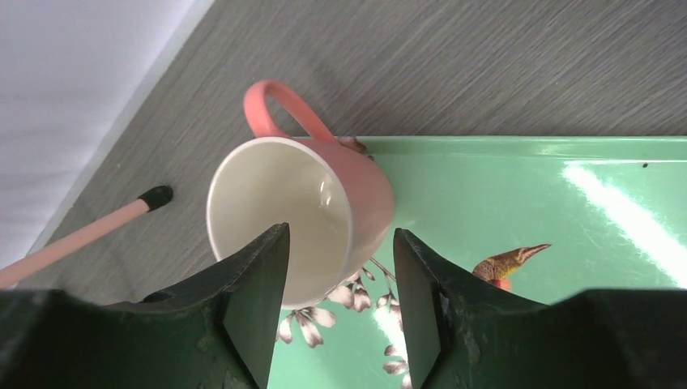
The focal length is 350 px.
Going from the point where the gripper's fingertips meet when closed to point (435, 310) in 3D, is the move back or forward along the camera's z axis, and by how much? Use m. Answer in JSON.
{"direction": "back", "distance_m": 0.071}

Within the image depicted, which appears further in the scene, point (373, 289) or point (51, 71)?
point (51, 71)

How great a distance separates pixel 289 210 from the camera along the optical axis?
22.6 cm

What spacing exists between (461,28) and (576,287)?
17.2 cm

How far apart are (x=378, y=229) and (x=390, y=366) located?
131 mm

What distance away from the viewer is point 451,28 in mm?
221

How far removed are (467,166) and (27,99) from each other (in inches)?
14.31

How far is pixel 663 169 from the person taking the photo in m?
0.183

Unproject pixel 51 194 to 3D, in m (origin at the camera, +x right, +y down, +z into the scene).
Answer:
(-0.344, -0.002, 0.405)

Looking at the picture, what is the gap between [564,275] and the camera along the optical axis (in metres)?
0.208

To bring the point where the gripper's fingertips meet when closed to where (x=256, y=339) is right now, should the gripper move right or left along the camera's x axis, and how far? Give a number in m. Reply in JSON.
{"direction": "left", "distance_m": 0.022}

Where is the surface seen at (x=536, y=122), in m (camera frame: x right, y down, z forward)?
(0.114, -0.043, 0.208)

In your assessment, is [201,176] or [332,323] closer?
[332,323]

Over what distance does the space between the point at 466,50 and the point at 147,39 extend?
0.900ft

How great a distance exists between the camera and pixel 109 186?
378 millimetres

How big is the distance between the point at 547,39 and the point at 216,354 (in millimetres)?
230

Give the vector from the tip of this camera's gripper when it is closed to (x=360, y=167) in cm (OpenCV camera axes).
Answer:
(1.1, -3.2, 3.9)

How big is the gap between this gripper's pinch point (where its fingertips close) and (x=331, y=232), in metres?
0.102

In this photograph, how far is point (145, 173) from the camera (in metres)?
0.351

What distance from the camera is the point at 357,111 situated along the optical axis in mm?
253

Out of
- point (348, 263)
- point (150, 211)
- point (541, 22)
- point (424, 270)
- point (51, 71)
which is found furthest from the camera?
point (150, 211)

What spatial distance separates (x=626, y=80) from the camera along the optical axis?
0.618ft

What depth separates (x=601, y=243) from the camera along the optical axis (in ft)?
0.650

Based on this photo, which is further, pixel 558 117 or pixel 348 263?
pixel 558 117

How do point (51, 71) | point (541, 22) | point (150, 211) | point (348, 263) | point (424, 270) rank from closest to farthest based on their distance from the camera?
1. point (424, 270)
2. point (348, 263)
3. point (541, 22)
4. point (51, 71)
5. point (150, 211)

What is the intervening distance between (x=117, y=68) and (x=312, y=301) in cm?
30.4

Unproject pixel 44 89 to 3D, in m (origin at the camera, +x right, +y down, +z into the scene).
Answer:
(-0.259, -0.091, 0.298)
